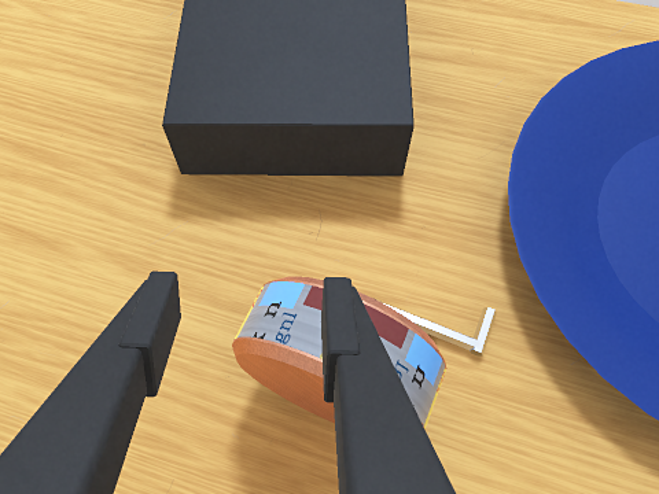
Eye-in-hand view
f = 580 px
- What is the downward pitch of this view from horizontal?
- About 63 degrees.
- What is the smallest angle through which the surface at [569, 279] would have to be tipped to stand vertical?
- About 68 degrees.
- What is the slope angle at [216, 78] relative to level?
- About 0 degrees.
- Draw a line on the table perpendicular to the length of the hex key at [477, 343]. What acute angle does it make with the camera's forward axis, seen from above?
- About 23 degrees.
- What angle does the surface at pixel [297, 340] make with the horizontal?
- About 16 degrees.
